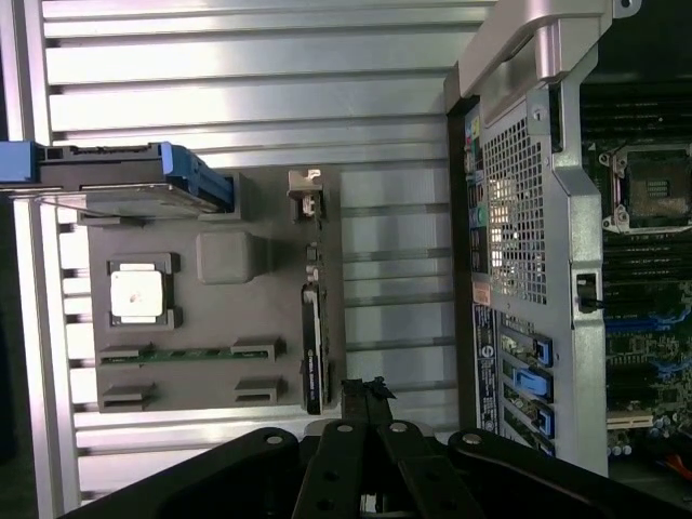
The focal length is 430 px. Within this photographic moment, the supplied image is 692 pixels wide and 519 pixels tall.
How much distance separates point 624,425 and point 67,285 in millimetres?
497

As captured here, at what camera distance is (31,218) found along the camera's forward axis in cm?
37.1

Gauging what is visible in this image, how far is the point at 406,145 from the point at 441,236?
86 millimetres

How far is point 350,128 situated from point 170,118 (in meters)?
0.159

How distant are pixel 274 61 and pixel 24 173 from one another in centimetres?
23.1

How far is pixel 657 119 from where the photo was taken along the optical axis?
1.183 feet

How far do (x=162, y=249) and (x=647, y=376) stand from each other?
436 mm

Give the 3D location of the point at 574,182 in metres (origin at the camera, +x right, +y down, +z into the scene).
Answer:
(0.118, -0.042, 0.217)

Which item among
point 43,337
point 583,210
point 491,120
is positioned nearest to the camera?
point 583,210

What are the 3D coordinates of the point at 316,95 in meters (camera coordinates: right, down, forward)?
(-0.025, -0.149, 0.374)

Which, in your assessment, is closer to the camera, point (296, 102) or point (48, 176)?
point (48, 176)

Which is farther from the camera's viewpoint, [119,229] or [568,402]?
[119,229]

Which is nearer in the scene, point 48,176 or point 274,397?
point 48,176

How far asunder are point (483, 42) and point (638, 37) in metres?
0.099

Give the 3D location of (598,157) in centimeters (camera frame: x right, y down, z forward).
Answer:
(21.7, -9.2, 36.1)

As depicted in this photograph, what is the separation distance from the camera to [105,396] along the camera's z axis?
1.141 ft

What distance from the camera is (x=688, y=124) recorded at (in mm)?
361

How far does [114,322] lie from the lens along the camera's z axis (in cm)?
35.6

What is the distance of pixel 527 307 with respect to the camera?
0.868 ft

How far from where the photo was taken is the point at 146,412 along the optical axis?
0.378 metres

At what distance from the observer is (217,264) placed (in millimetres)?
230

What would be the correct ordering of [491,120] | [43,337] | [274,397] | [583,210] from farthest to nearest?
[43,337]
[274,397]
[491,120]
[583,210]

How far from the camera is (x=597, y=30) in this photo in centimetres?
21.1
